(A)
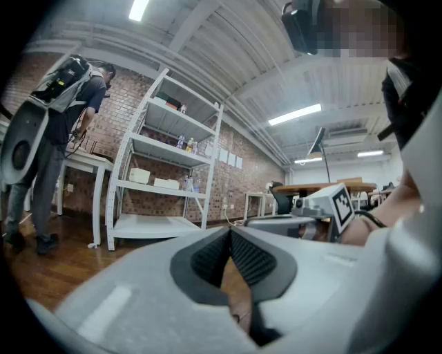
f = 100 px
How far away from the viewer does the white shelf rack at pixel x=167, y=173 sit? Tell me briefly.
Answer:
The white shelf rack at pixel x=167, y=173 sits about 141 cm away.
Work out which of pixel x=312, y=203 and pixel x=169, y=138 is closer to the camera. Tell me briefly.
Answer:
Closer: pixel x=312, y=203
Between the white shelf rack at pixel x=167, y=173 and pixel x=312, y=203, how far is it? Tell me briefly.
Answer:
Roughly 160 cm in a straight line.
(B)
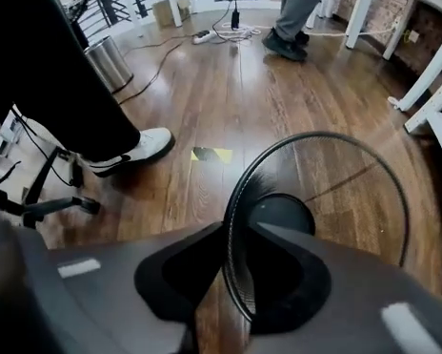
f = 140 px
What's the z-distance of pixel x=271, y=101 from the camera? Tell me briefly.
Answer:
I'd estimate 46 cm.
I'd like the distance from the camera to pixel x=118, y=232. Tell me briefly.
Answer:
41 cm or so.
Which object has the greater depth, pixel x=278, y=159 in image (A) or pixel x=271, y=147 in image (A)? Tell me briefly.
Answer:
Pixel x=278, y=159 in image (A) is farther.
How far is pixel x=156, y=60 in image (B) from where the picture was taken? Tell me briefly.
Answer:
The depth is 63 cm.
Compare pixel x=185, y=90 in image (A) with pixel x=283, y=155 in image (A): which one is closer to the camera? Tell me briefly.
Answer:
Pixel x=185, y=90 in image (A).
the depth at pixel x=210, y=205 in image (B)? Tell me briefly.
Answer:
That's 40 cm.
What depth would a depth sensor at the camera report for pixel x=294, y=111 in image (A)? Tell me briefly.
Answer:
Depth: 161 cm.
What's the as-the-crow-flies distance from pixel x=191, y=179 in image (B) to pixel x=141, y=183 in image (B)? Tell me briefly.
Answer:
Somewhere around 17 cm.
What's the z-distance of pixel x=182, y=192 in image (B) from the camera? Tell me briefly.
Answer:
Roughly 42 cm.
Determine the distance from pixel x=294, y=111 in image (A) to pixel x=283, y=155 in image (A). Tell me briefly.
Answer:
~237 cm
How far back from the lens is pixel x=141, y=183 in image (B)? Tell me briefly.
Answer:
I'd say 44 cm.
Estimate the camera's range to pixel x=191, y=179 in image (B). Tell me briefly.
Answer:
About 42 cm.
